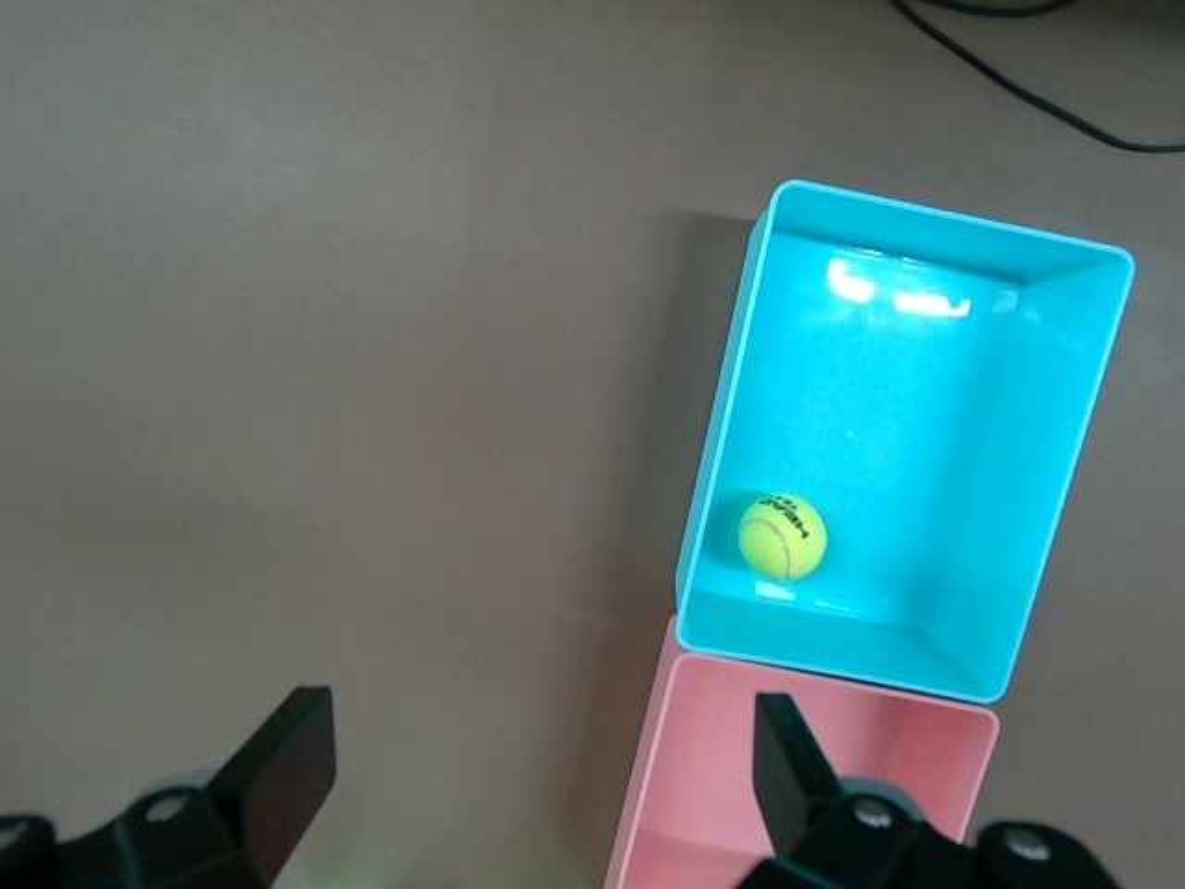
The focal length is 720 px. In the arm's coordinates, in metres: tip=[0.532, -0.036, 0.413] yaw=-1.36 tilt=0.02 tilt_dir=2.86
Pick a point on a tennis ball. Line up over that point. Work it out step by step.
Tennis ball: at (784, 532)
Going straight down, the gripper lands at: (583, 451)
Offset right in the picture ≈ 0.147 m
Offset up in the picture ≈ -0.054 m
Picture right, in the arm's axes = (cos(yaw), sin(yaw)) = (cos(-1.36), sin(-1.36)) = (0.209, -0.978)
Picture up, in the arm's axes = (-sin(yaw), cos(yaw)) = (0.978, 0.209)
Move = offset right × picture right + offset up × picture up = 0.147 × (0.209, -0.978) + (-0.054) × (0.978, 0.209) = (-0.022, -0.155) m
New position = tip + move = (0.532, -0.036) + (-0.022, -0.155) = (0.510, -0.191) m
Distance to move = √((-0.022)² + (-0.155)²) = 0.157 m
Lined up before moving (within 0.02 m)? 0.157 ≥ 0.02, so no
